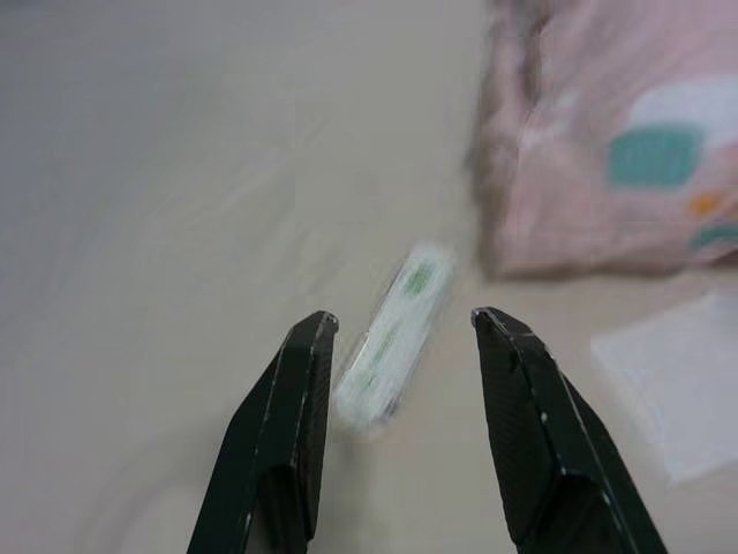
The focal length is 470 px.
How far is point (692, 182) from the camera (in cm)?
27.9
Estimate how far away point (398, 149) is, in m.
0.444
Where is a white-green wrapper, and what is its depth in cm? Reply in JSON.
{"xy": [392, 335], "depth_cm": 31.8}
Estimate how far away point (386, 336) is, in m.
0.317
